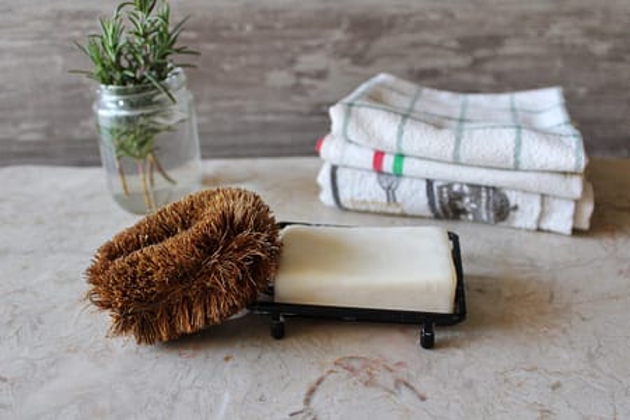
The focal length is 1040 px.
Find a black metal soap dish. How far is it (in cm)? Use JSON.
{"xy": [367, 312], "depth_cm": 59.1}
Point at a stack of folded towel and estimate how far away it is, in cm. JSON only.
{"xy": [458, 156], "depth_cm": 68.5}
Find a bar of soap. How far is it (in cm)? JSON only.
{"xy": [367, 268], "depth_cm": 59.5}
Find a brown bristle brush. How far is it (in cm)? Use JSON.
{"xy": [186, 265], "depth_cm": 57.3}
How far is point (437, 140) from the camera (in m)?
0.689
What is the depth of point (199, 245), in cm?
57.9
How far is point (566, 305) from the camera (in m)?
0.626
